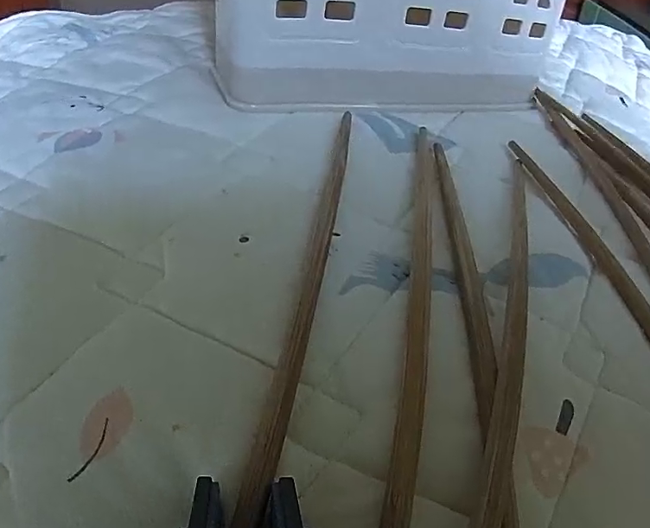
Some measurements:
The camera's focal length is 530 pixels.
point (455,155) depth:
9.8 inches
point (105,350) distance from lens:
5.7 inches
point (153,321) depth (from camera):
6.0 inches
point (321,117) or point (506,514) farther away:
point (321,117)
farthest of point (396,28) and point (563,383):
point (396,28)
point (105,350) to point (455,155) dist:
7.1 inches
